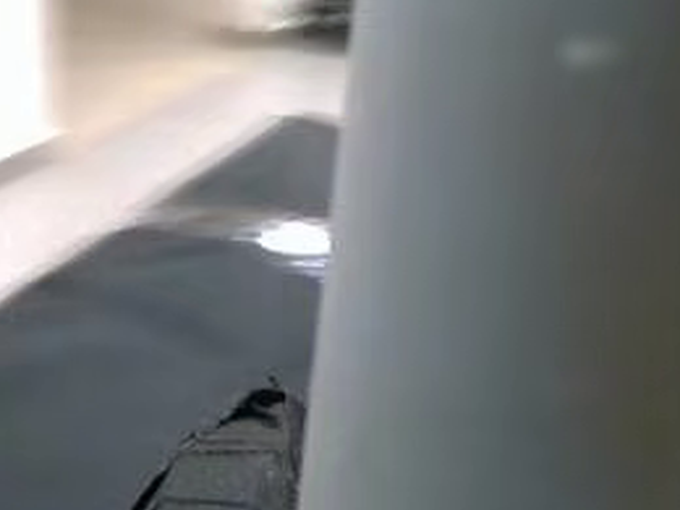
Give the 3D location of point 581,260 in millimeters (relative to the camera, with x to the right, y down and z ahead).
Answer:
(12, 0, 50)

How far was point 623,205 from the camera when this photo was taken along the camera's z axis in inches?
1.91

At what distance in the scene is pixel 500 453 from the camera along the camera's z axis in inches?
2.13

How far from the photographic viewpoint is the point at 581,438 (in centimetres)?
5.2

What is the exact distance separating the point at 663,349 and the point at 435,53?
0.061 ft

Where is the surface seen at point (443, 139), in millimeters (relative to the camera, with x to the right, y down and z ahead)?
(5, -6, 54)

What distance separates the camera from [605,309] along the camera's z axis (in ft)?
0.163

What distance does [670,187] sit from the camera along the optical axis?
47 mm

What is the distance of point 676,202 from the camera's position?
48mm

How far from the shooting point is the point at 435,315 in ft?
0.182

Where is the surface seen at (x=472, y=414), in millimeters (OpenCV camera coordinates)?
(7, 8, 55)

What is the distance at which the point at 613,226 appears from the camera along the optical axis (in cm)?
4.9

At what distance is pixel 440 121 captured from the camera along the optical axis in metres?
0.054
